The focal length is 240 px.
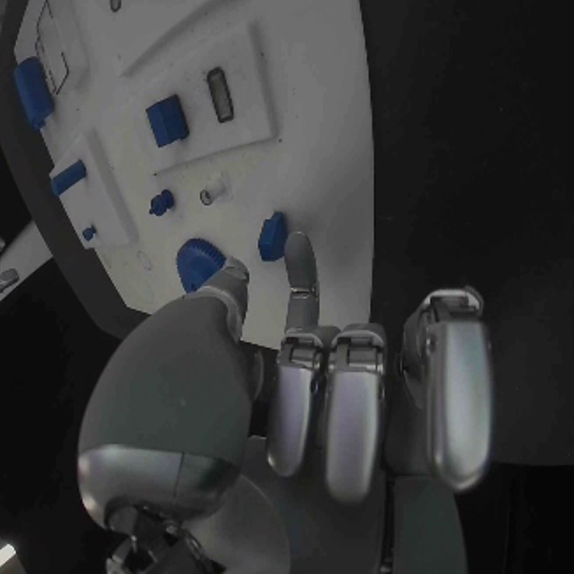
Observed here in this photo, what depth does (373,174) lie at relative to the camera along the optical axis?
11.9 centimetres

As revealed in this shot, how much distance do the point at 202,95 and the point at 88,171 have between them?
0.169 metres

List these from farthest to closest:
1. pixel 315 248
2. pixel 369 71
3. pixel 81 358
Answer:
pixel 81 358, pixel 315 248, pixel 369 71

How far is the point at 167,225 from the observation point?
0.208m

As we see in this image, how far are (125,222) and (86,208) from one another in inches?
2.91

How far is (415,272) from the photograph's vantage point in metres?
0.145

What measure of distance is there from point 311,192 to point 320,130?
3.0 cm

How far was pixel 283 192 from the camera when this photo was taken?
146 millimetres

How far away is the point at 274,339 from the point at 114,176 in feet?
0.704

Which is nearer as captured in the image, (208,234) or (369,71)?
(369,71)

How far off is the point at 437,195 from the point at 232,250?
15.0 cm

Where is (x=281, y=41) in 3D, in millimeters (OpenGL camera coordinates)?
(0, 97, -96)

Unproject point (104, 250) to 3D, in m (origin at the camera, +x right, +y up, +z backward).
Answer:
(-0.274, 0.049, -0.296)

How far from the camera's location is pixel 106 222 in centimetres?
22.2

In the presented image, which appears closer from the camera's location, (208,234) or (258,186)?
(258,186)

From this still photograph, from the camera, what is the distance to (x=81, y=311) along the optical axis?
1.090m

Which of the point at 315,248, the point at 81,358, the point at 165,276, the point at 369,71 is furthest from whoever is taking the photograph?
the point at 81,358

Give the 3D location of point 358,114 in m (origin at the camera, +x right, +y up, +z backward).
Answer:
(0.037, 0.068, -0.106)

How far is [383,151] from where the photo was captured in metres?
0.115

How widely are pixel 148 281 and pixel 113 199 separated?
112mm

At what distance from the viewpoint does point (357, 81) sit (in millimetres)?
97

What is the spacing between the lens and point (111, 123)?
159mm

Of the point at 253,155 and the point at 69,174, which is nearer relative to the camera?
the point at 253,155
